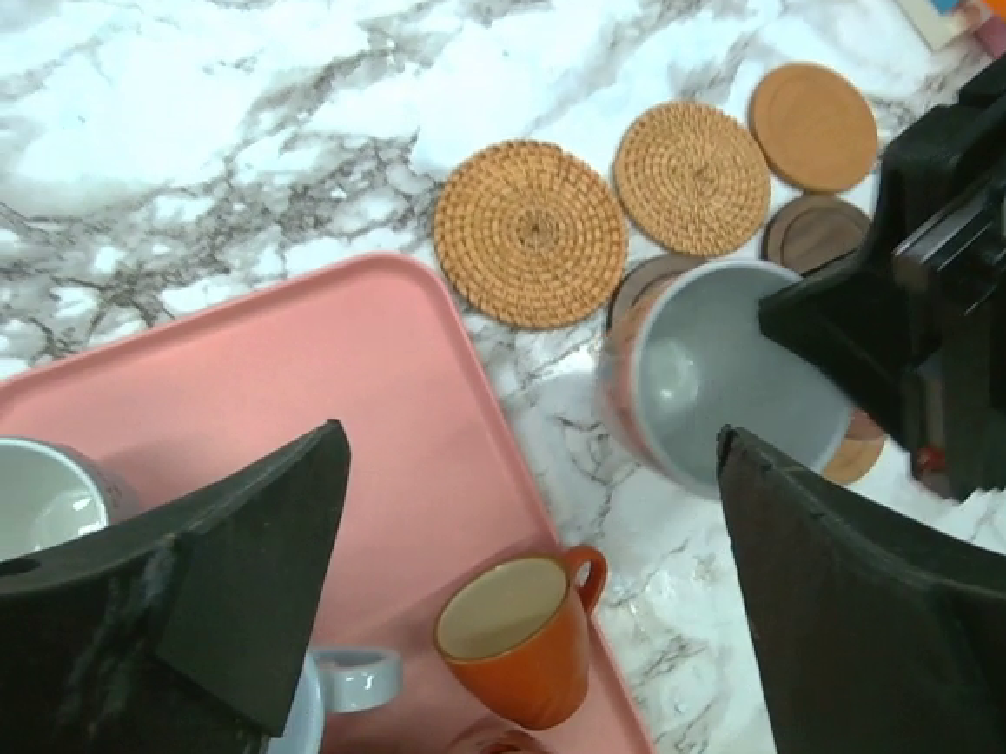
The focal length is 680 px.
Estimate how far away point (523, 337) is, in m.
0.362
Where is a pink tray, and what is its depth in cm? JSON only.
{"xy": [360, 343], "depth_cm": 33.8}
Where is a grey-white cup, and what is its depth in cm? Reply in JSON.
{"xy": [353, 680], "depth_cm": 23.3}
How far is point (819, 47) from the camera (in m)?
0.453
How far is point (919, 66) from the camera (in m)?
0.472
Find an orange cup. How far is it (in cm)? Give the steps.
Location: (511, 636)
Opposite edges: (501, 714), (528, 555)
Size in pixels = √((528 − 501)² + (714 − 555)²) = 161 px
Actual size ≈ 6.7 cm
Depth = focal length × actual size ÷ size in pixels = 680 × 6.7 ÷ 161 = 28.3 cm
